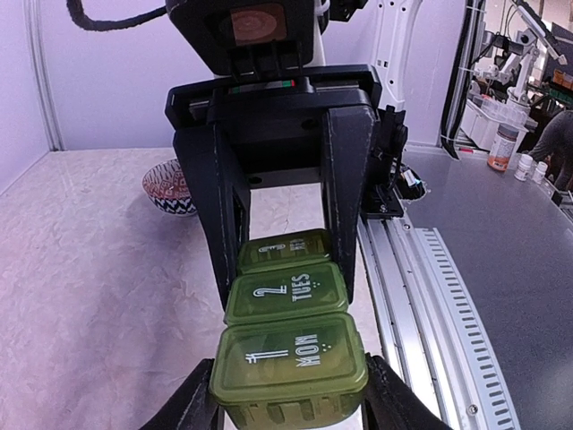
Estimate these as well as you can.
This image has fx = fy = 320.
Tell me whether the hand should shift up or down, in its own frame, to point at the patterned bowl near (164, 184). down
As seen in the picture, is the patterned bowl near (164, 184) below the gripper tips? no
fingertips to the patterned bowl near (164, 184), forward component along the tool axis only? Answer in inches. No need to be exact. 15
